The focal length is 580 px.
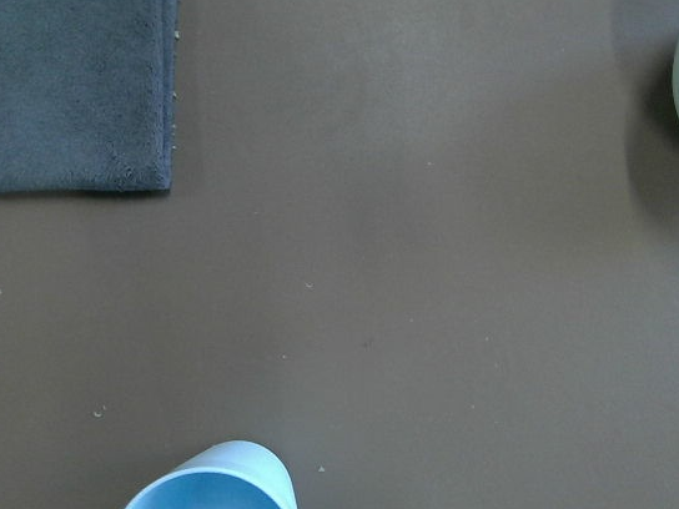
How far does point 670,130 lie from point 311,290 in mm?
211

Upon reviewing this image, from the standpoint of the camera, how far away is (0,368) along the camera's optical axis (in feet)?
0.985

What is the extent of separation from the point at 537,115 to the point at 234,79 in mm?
165

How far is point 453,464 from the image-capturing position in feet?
0.987

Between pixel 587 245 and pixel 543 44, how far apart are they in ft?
0.365

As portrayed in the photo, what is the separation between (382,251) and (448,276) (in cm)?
3.8

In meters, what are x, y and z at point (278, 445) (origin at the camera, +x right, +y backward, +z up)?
(-0.032, -0.300, -0.101)

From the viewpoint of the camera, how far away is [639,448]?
0.303 meters

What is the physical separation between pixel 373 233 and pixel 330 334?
59mm

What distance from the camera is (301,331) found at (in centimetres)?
30.5

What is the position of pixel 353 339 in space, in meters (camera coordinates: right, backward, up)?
(0.008, -0.305, -0.045)

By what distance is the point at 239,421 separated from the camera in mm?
300

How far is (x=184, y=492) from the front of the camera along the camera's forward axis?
0.290m

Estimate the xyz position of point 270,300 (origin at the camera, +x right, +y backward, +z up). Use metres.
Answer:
(-0.037, -0.306, -0.024)

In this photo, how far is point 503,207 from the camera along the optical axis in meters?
0.311

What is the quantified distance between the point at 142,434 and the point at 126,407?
0.055 ft

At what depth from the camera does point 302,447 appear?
0.300 m

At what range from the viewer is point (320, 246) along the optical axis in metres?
0.308
